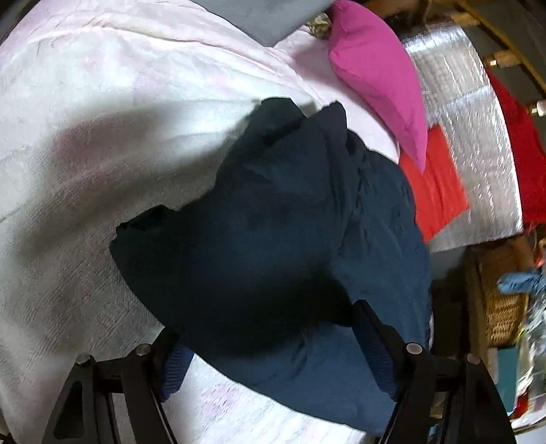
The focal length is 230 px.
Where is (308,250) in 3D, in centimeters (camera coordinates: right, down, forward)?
(1.7, 1.4, 11.1)

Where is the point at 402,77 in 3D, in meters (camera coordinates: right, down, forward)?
(0.248, -0.290, 0.326)

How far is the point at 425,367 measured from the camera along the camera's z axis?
5.2 cm

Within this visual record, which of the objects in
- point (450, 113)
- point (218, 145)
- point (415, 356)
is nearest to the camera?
point (415, 356)

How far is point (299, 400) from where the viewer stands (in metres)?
0.097

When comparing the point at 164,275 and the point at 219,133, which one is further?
the point at 219,133

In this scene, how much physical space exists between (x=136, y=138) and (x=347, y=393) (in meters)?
0.205

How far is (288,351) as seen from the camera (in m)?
0.087

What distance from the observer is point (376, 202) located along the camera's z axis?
0.665ft

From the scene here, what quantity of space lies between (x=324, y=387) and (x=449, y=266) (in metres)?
1.252

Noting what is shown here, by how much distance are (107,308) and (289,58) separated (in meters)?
0.472

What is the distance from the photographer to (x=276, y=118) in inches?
6.60

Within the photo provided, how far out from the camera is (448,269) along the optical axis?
0.947 metres

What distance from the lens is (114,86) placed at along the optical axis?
11.3cm

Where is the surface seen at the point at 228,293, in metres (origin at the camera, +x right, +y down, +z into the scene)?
(-0.017, 0.028, 0.086)

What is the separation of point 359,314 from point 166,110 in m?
0.177

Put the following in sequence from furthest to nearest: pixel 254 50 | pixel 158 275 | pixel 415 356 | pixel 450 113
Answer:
pixel 450 113
pixel 254 50
pixel 158 275
pixel 415 356

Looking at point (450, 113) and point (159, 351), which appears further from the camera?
point (450, 113)

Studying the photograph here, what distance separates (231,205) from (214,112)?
0.374 feet

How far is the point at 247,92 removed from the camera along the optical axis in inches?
8.18

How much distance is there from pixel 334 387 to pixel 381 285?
0.087m

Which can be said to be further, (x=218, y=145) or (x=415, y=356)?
(x=218, y=145)

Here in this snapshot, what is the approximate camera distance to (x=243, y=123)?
0.189 meters
